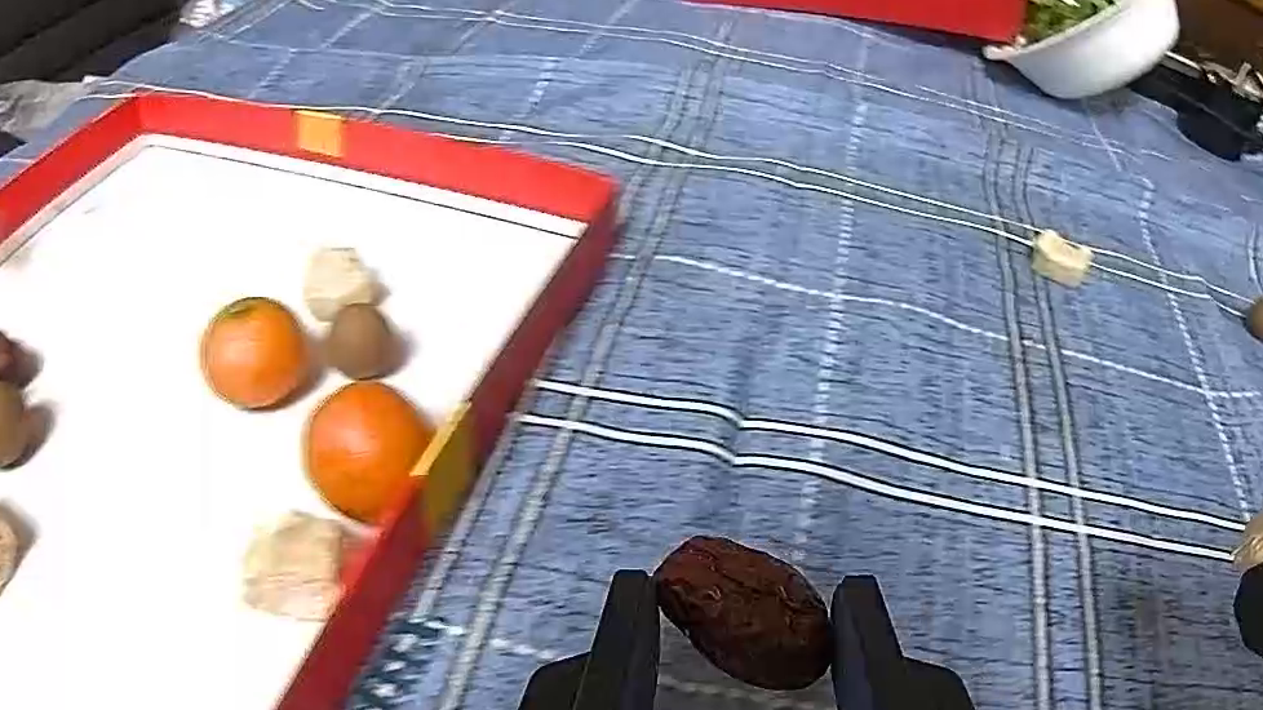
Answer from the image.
the cloth at column 820, row 358 to the wrinkled dark-brown date at column 740, row 608 dist (m) = 0.150
grip width for the wrinkled dark-brown date at column 740, row 608 (m) = 0.019
est. length of the wrinkled dark-brown date at column 740, row 608 (m) = 0.029
depth at the wrinkled dark-brown date at column 740, row 608 (m) = 0.114
